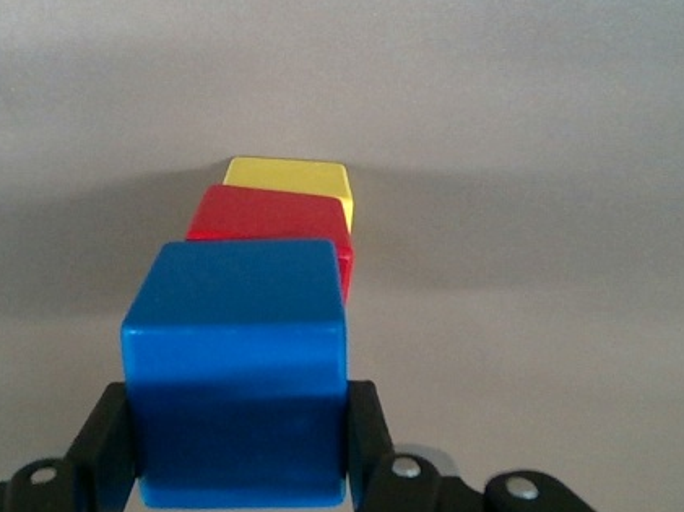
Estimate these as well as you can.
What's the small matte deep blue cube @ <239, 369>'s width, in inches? Looks like 2.0 in.
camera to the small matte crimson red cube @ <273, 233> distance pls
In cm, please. 19.5 cm, roughly.
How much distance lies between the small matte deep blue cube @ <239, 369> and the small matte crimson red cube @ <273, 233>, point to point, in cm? Close to 6.0 cm.
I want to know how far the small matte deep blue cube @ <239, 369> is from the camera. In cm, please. Somewhere near 14.0 cm.
